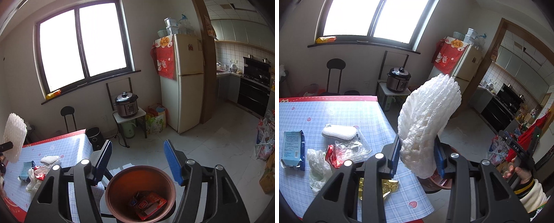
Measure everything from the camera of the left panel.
Distance from camera: which is greater, the red wrapper at pixel (151, 204) or pixel (56, 95)? Tell me briefly.
pixel (56, 95)
Where along the depth axis is pixel (225, 96), counting from the camera? Tell me briefly.
The camera is 1.99 m from pixel (225, 96).
Compared with pixel (91, 197), is pixel (209, 117) closer to the camera? Answer yes or no.
no
distance from pixel (143, 91) to the red wrapper at pixel (151, 204)? Tell me briefly.
I get 1.52 m.
camera to pixel (146, 82) distance pls
Tell me briefly.
The camera is 1.62 m from pixel (146, 82).
From where the camera stands, is pixel (143, 91) or pixel (193, 67) closer? Tell me briefly.
Pixel (193, 67).
Calculate the distance from pixel (209, 117) to pixel (56, 95). Tell me briefly.
approx 2.51 m
